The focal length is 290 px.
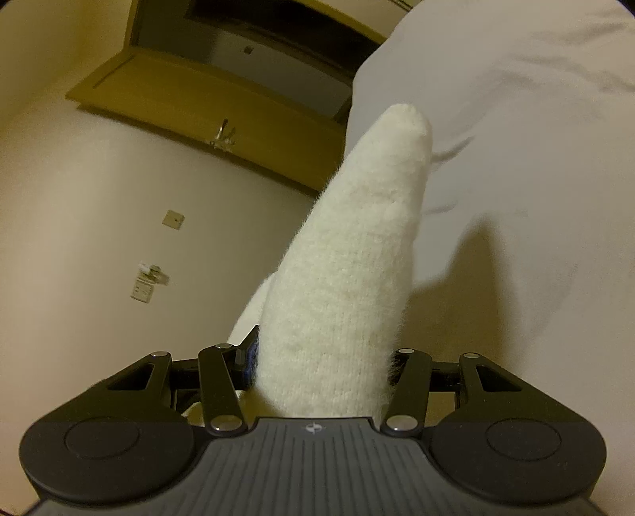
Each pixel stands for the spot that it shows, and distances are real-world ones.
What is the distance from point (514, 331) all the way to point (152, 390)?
30.1 centimetres

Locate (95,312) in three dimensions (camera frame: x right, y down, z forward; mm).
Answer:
(-992, 192, 1079)

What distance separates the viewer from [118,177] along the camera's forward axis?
4.071ft

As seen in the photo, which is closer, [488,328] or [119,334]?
[488,328]

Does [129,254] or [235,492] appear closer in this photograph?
[235,492]

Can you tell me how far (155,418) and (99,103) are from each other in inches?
73.17

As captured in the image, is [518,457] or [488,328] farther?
[488,328]

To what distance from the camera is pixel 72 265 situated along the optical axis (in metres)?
1.056

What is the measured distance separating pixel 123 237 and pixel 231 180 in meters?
0.705

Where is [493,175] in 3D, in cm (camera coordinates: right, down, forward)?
(23.0, -12.2, 31.2)

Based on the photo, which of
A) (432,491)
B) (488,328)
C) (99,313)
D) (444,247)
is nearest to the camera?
(432,491)

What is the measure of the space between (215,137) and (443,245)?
4.821ft

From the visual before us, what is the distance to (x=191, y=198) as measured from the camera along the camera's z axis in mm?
1466

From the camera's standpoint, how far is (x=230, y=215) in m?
1.592

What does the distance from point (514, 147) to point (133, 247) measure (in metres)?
1.477

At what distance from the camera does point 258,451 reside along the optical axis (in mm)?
50

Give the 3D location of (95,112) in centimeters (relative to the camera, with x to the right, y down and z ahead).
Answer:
(-126.3, -92.1, 118.7)

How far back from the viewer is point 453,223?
362 millimetres

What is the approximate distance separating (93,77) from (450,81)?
1.914 m

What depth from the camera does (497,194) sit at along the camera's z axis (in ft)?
0.995

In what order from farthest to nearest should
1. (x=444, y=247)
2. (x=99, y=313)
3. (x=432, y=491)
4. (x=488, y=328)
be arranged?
(x=99, y=313), (x=444, y=247), (x=488, y=328), (x=432, y=491)

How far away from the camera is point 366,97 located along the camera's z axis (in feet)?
2.608

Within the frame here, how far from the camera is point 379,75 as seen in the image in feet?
2.511
